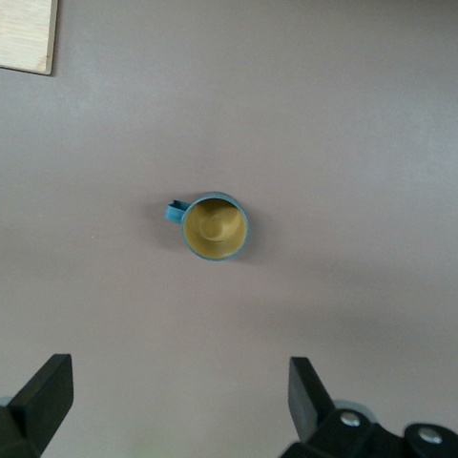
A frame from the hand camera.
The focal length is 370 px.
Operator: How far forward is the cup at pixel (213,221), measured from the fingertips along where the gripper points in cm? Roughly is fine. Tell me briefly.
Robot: Still 39 centimeters.
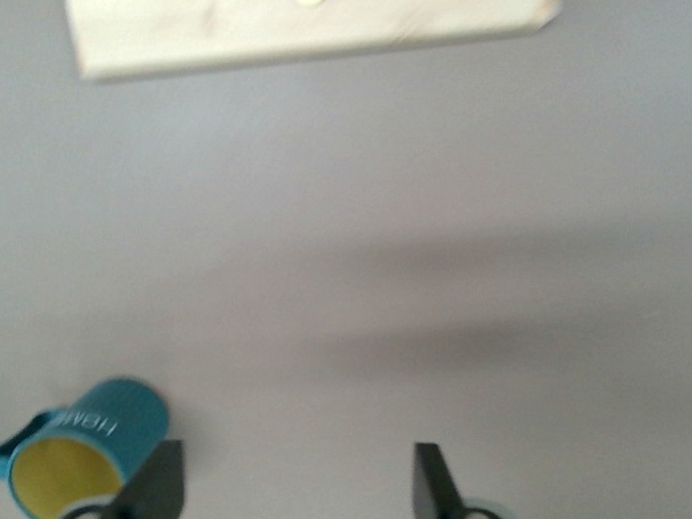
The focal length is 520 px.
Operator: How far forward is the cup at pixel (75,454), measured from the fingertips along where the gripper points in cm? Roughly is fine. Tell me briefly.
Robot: Still 19 centimeters.
